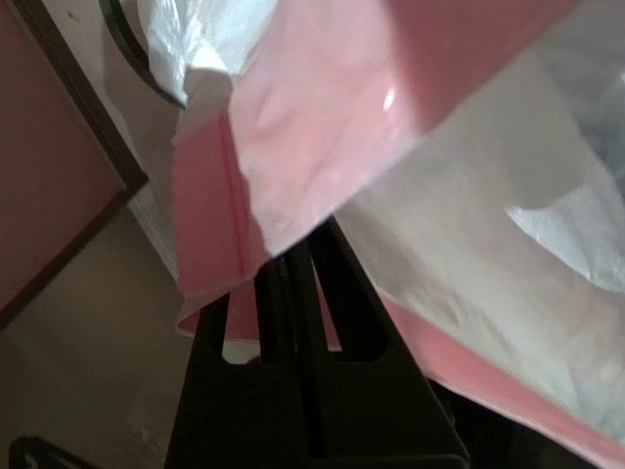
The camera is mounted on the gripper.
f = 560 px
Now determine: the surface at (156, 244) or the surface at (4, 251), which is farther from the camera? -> the surface at (156, 244)
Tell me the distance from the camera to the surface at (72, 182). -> 0.763 m
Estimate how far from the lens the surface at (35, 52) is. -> 0.687 m
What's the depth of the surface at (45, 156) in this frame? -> 0.723 m
